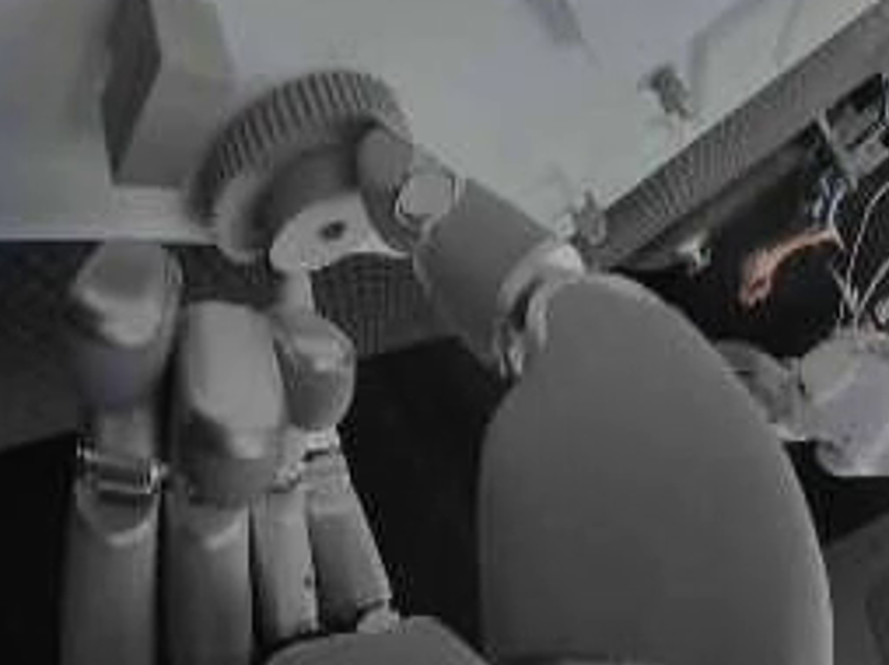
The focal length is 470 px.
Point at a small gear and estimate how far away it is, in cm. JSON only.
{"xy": [327, 110], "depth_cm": 9.8}
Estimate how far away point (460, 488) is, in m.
0.99
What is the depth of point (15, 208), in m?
0.08
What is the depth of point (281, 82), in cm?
9.8
